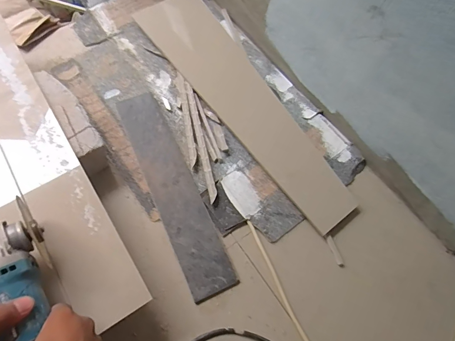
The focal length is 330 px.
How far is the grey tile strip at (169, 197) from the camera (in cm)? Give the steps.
Edge pixels: (136, 95), (218, 293)
Real size: about 37.3 cm
Size in the image = sqrt((218 - 136)^2 + (293 - 95)^2) = 214 px
Depth = focal length * real size / size in the image = 330 * 37.3 / 214 = 57.5 cm
